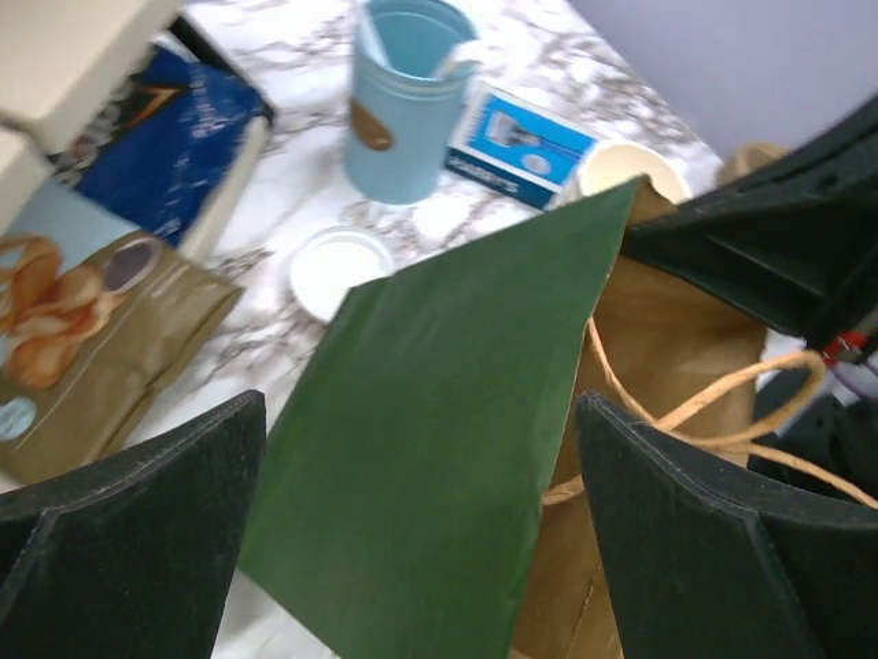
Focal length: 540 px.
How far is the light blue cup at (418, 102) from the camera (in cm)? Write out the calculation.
Actual size ~ 9.5 cm
Edge pixels: (352, 91), (462, 110)
Size in the image = sqrt((462 - 352)**2 + (110 - 91)**2) = 112 px
Depth = focal length * actual size / size in the image = 540 * 9.5 / 112 = 45.8 cm
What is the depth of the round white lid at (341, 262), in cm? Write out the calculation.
Actual size ~ 9.0 cm
Edge pixels: (297, 297), (376, 236)
Size in the image = sqrt((376 - 297)**2 + (297 - 236)**2) = 100 px
Depth = focal length * actual size / size in the image = 540 * 9.0 / 100 = 48.6 cm
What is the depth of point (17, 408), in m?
0.36
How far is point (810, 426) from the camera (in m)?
0.52
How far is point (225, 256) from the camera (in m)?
0.48
